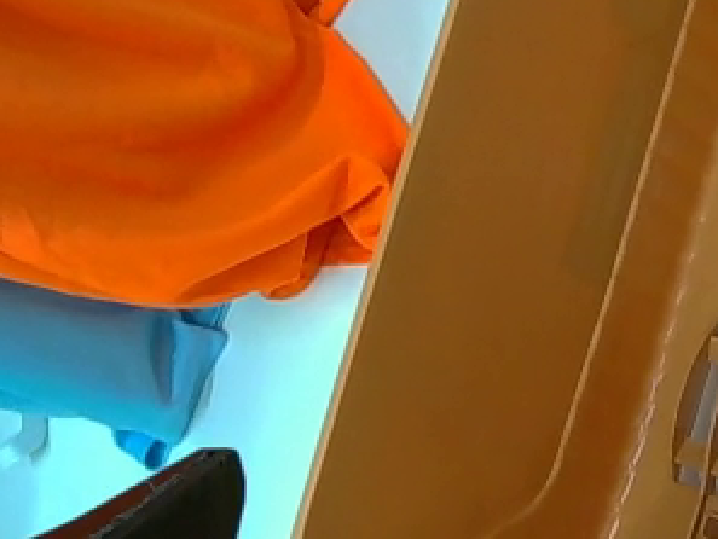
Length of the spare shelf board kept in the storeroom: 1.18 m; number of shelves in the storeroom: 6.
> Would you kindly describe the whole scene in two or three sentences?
A crumpled orange cloth lies at the upper left, with a blue cloth just below it on a pale, bluish-white surface. A large, smooth brown object runs diagonally down the right side. A dark object, probably part of the gripper, pokes in at the lower left.
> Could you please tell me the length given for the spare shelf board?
The spare shelf board is 1.18 m long.
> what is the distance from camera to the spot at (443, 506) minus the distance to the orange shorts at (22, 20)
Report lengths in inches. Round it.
-6 inches
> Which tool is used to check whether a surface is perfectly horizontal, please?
A spirit level
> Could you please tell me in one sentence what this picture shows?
It shows a bright orange cloth and a blue cloth lying on a pale surface beside a large brown object with a raised edge.
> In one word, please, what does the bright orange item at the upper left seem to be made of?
Fabric
